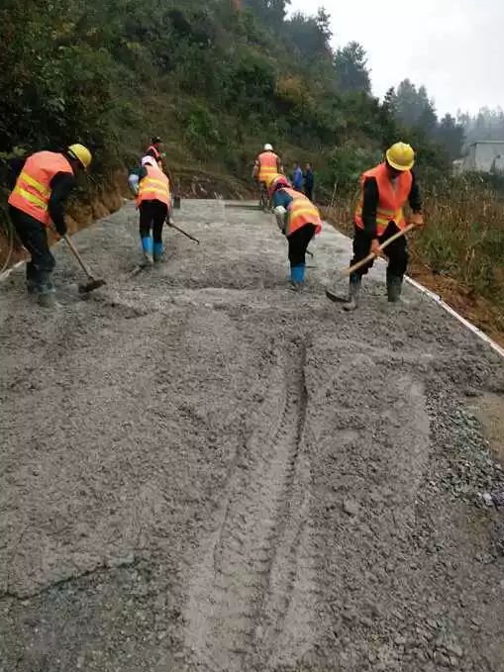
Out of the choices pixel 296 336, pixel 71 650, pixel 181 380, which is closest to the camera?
pixel 71 650

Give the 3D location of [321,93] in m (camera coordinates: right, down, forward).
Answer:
(3.60, -12.60, 28.43)

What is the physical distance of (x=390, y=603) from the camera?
2.13 m

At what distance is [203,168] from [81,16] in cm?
759

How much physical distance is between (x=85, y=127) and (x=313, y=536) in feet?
24.5

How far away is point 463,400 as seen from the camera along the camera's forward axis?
357 centimetres

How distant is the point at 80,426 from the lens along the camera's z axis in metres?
2.93

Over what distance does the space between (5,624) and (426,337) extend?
3.48 meters

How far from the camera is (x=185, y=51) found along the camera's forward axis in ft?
72.3

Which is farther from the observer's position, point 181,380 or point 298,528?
point 181,380

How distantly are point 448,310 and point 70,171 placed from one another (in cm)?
350

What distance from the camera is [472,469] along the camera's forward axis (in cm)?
290

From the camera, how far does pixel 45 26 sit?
690 centimetres

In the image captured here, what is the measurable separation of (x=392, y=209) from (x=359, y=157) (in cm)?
1693

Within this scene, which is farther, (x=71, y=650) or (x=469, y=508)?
(x=469, y=508)

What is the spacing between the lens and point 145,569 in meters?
2.17

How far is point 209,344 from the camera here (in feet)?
12.9

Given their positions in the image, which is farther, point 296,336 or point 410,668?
point 296,336

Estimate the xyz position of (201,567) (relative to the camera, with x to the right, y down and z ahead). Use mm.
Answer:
(-202, 927, 2201)

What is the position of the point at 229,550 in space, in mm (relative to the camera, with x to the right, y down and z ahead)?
(-95, 896, 2295)

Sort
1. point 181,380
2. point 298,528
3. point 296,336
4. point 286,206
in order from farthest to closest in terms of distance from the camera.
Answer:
point 286,206
point 296,336
point 181,380
point 298,528

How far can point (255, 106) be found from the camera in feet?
78.0

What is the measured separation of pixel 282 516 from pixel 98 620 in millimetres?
895
